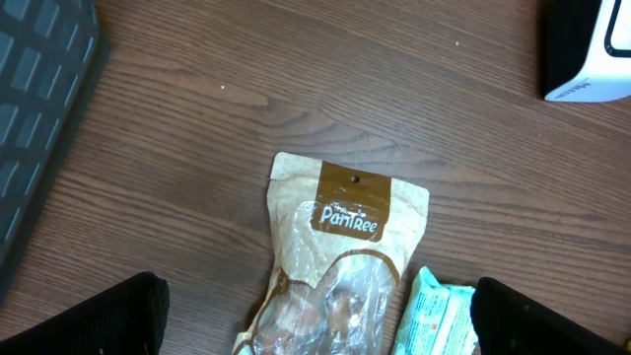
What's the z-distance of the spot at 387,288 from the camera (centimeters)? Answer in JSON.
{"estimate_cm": 29.1}
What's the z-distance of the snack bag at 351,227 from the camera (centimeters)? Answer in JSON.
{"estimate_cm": 28.4}
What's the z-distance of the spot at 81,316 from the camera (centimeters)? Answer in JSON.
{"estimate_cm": 6.6}
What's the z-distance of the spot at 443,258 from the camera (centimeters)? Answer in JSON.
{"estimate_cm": 31.9}
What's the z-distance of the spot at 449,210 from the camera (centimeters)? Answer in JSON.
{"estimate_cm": 32.1}
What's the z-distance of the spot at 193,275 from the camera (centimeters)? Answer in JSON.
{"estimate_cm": 29.4}
